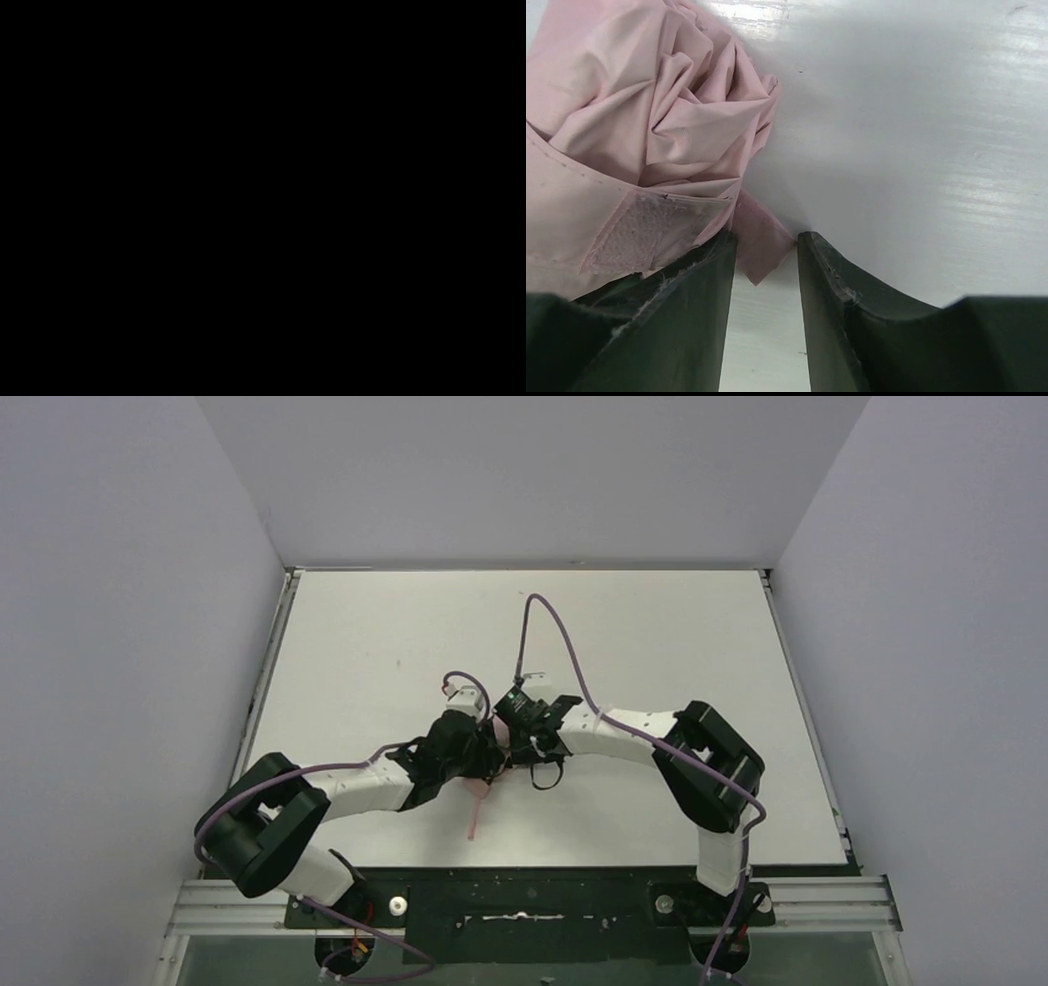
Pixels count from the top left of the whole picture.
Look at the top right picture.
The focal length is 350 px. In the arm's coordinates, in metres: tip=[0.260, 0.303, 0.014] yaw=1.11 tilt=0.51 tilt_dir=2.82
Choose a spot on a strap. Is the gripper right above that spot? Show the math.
Strap: at (534, 197)
Where the gripper would land: (765, 237)
Gap right in the image: about -0.045 m
Gap up in the image: about 0.042 m
Image right, in the arm's axes = (cos(yaw), sin(yaw)) = (cos(1.11), sin(1.11)) = (0.445, 0.896)
Image up, in the arm's axes = (-sin(yaw), cos(yaw)) = (-0.896, 0.445)
Move = gap right * image right + gap up * image up = -0.045 * (0.445, 0.896) + 0.042 * (-0.896, 0.445) = (-0.058, -0.022) m
Target = tip + move = (0.260, 0.303) + (-0.058, -0.022) = (0.202, 0.281) m
Length of the move = sqrt((-0.058)^2 + (-0.022)^2) = 0.062 m
Lined up (within 0.02 m)? 0.062 >= 0.02, so no
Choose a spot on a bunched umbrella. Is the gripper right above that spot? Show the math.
Bunched umbrella: at (648, 107)
Where the gripper would land: (765, 237)
Gap right in the image: about -0.020 m
Gap up in the image: about 0.060 m
Image right, in the arm's axes = (cos(yaw), sin(yaw)) = (cos(1.11), sin(1.11)) = (0.445, 0.896)
Image up, in the arm's axes = (-sin(yaw), cos(yaw)) = (-0.896, 0.445)
Move = gap right * image right + gap up * image up = -0.020 * (0.445, 0.896) + 0.060 * (-0.896, 0.445) = (-0.063, 0.009) m
Target = tip + move = (0.260, 0.303) + (-0.063, 0.009) = (0.197, 0.312) m
Length of the move = sqrt((-0.063)^2 + 0.009^2) = 0.064 m
Lined up (within 0.02 m)? 0.064 >= 0.02, so no
